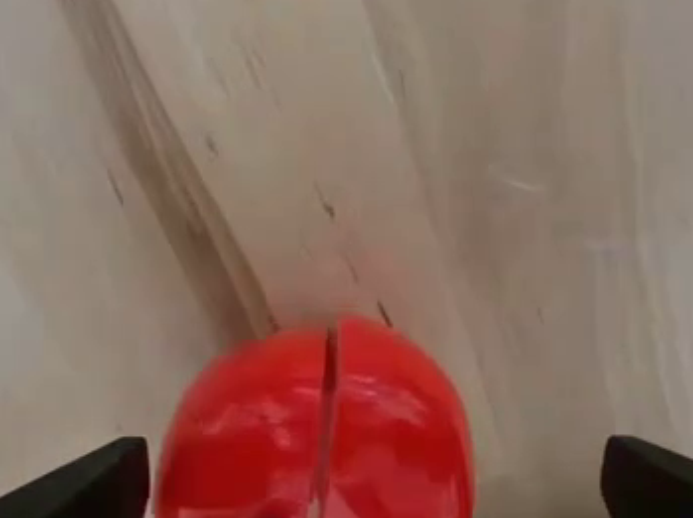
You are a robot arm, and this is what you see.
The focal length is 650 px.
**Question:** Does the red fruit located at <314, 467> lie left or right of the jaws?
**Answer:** left

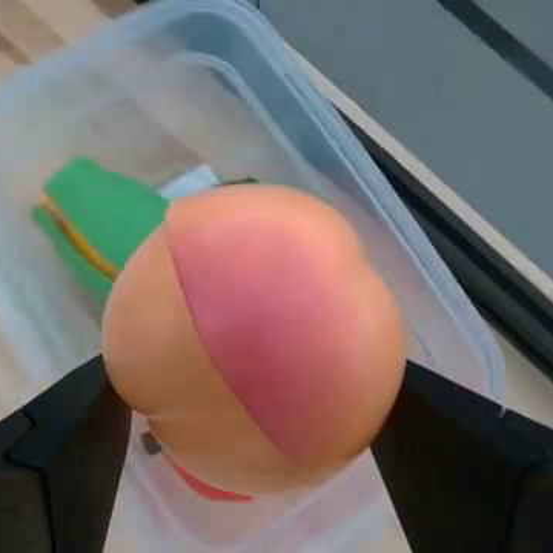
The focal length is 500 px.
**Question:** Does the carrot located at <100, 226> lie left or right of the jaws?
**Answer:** left

